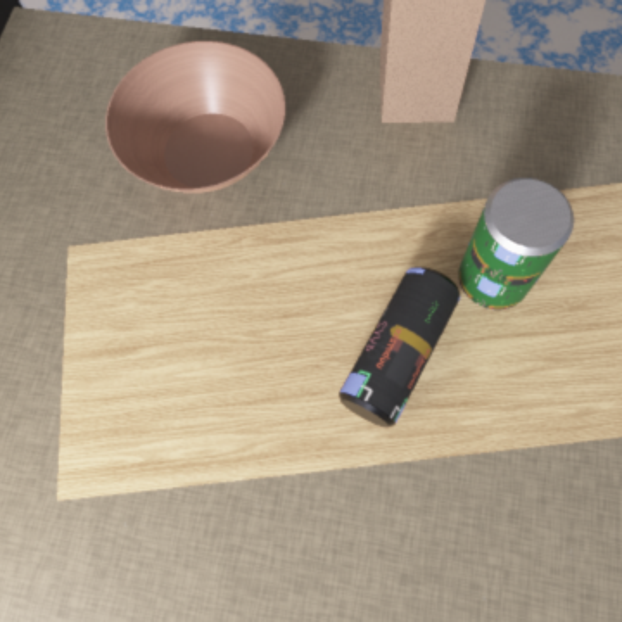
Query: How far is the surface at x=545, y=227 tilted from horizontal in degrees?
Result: 0°
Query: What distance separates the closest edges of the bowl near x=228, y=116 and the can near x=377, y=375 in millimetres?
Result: 164 millimeters
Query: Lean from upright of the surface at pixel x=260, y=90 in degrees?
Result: 31°
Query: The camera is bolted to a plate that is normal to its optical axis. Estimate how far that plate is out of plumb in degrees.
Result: 69°
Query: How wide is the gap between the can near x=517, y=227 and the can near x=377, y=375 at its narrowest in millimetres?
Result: 13 millimeters
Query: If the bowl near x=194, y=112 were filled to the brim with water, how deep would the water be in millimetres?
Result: 60 millimeters
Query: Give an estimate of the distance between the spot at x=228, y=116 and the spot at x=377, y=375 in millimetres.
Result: 332 millimeters
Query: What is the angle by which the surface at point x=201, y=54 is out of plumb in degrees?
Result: 27°
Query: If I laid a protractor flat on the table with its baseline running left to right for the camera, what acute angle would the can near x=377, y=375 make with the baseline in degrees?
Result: 60°
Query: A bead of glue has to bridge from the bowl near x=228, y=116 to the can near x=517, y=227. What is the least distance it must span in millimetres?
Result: 195 millimeters
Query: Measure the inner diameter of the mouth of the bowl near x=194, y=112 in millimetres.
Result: 167 millimeters
